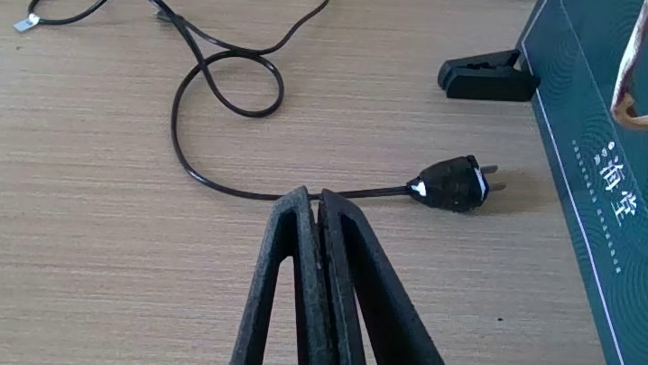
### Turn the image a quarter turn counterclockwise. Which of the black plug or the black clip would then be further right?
the black plug

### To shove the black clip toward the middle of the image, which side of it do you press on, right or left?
right

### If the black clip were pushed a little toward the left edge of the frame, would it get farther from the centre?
no

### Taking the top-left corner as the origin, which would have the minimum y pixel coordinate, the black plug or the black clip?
the black clip

